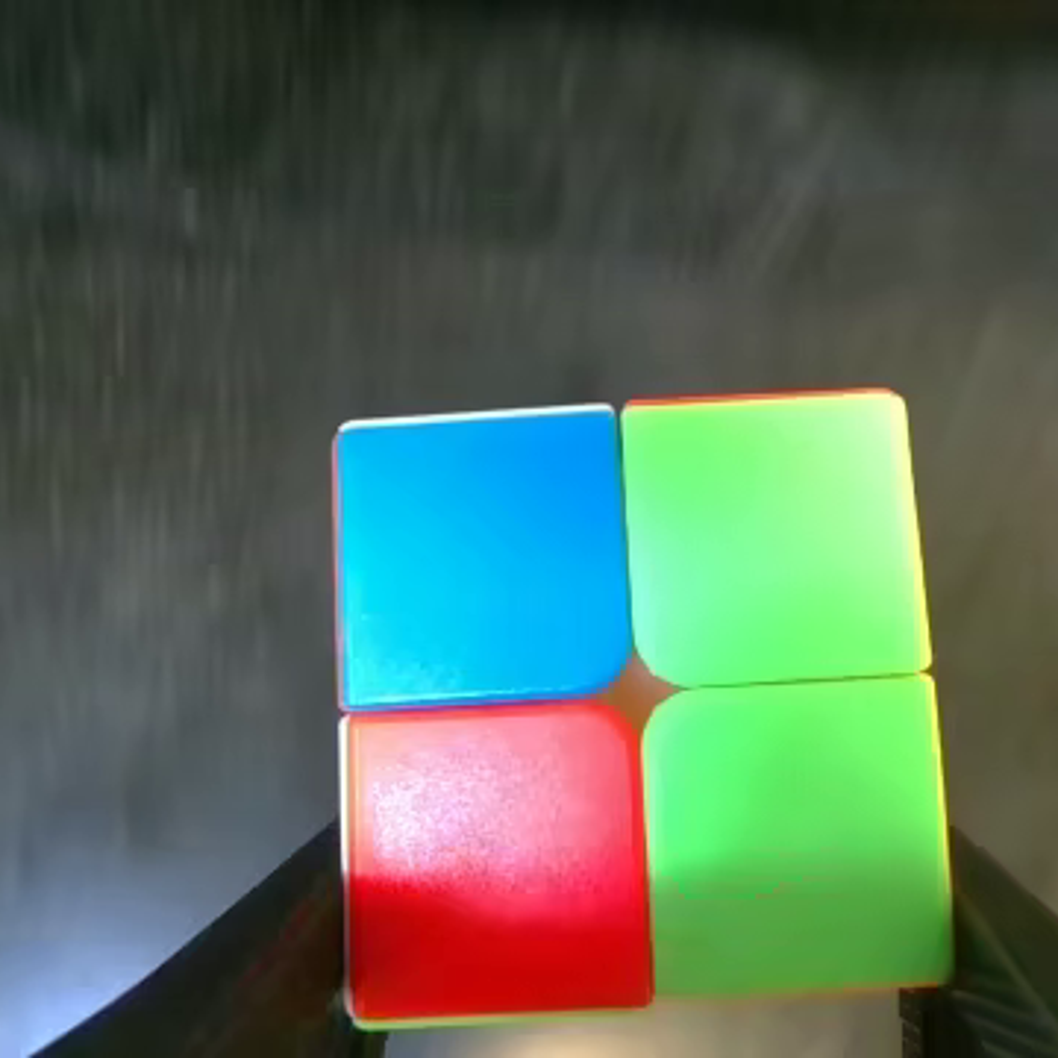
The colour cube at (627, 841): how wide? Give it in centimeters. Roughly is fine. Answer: I'd put it at 5 cm.
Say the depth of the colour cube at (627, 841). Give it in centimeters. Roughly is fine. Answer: About 8 cm.
